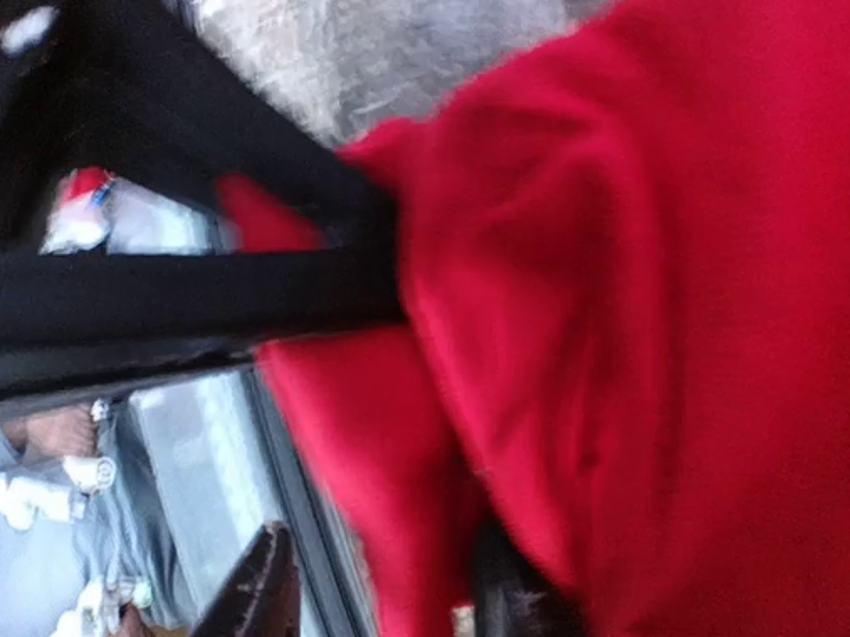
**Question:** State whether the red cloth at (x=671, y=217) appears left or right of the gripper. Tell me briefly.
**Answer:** Aligning the TCP with the red cloth at (x=671, y=217) requires a shift to the right.

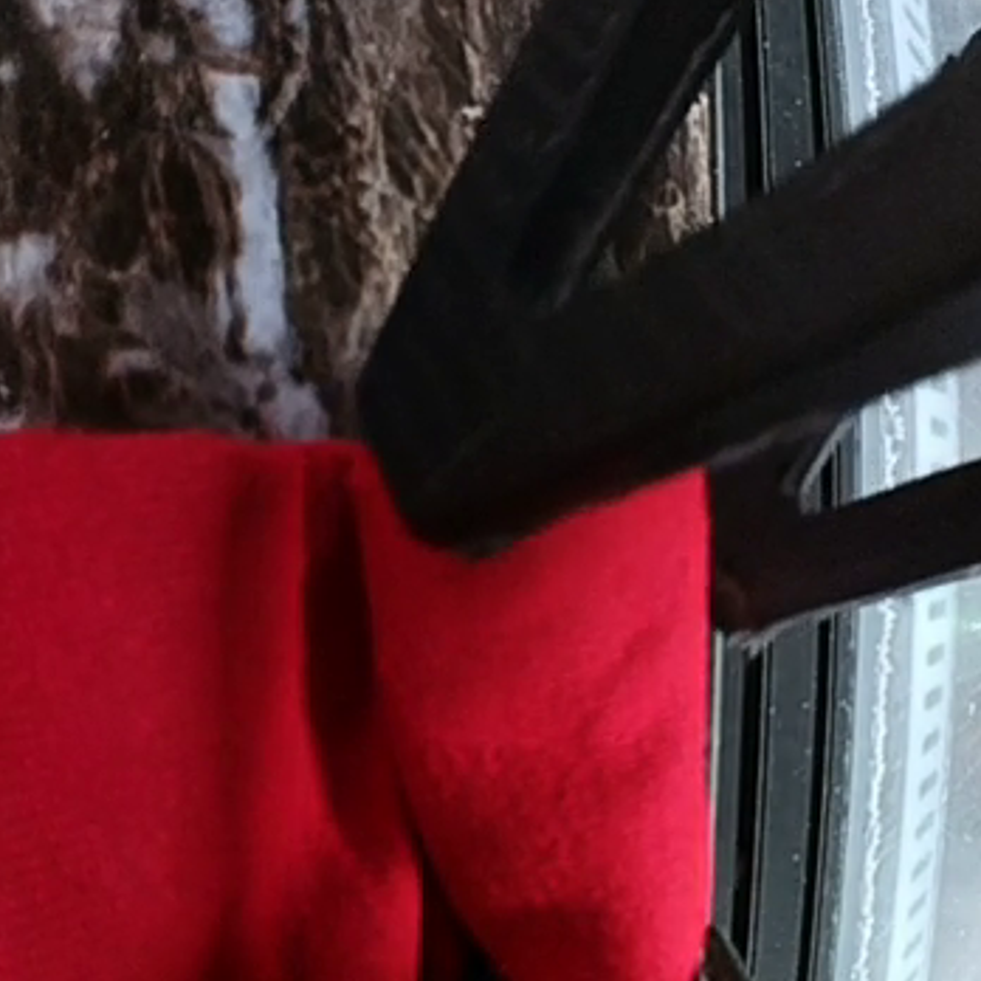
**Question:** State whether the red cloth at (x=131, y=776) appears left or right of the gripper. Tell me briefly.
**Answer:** Aligning the TCP with the red cloth at (x=131, y=776) requires a shift to the left.

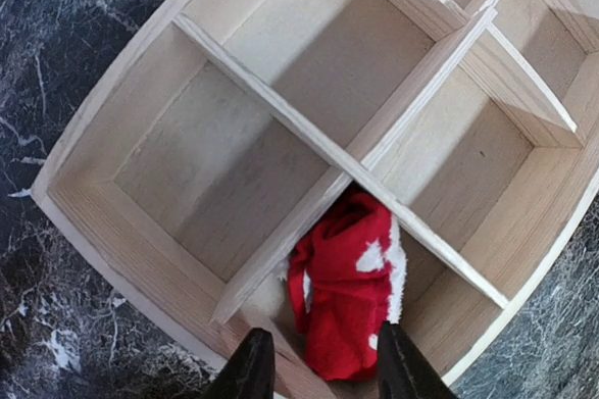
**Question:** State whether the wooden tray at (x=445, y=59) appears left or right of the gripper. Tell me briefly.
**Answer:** Aligning the TCP with the wooden tray at (x=445, y=59) requires a shift to the right.

